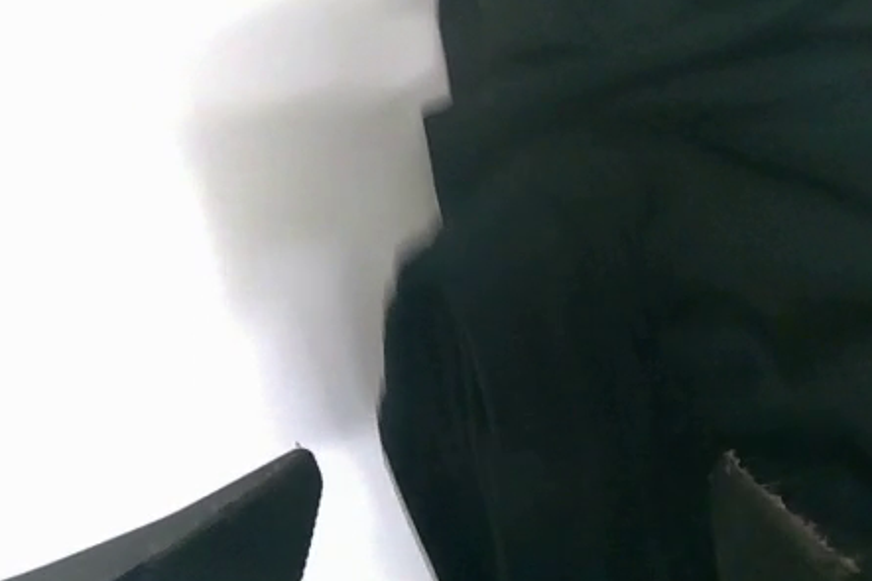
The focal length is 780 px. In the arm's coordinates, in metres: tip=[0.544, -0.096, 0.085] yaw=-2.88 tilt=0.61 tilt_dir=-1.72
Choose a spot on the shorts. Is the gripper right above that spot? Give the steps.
Shorts: at (739, 253)
Going straight down, the gripper lands at: (470, 391)
Offset right in the picture ≈ 0.075 m
Offset up in the picture ≈ 0.030 m
Picture right, in the arm's axes = (cos(yaw), sin(yaw)) = (cos(-2.88), sin(-2.88)) = (-0.966, -0.259)
Picture up, in the arm's axes = (-sin(yaw), cos(yaw)) = (0.259, -0.966)
Move = offset right * picture right + offset up * picture up = 0.075 * (-0.966, -0.259) + 0.030 * (0.259, -0.966) = (-0.065, -0.048) m
New position = tip + move = (0.544, -0.096) + (-0.065, -0.048) = (0.479, -0.144) m
Distance to move = sqrt((-0.065)^2 + (-0.048)^2) = 0.081 m
Lined up (within 0.02 m)? 0.081 >= 0.02, so no
